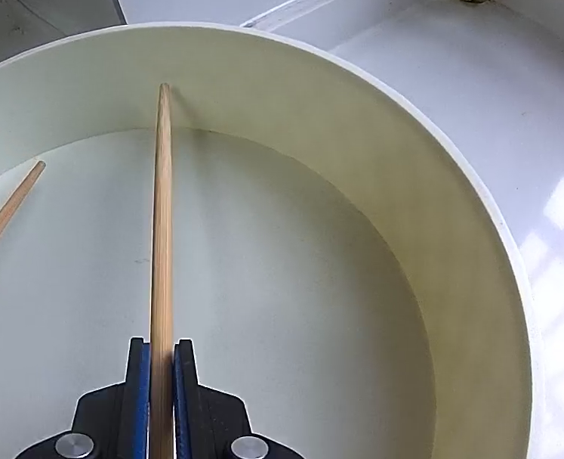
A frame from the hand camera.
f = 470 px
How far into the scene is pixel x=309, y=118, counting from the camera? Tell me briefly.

Somewhere near 0.191 m.

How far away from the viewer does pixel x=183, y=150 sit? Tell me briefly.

Maybe 0.220 m.

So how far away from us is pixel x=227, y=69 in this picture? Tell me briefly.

Estimated at 0.196 m.

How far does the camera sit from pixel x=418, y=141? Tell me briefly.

Its depth is about 0.149 m.

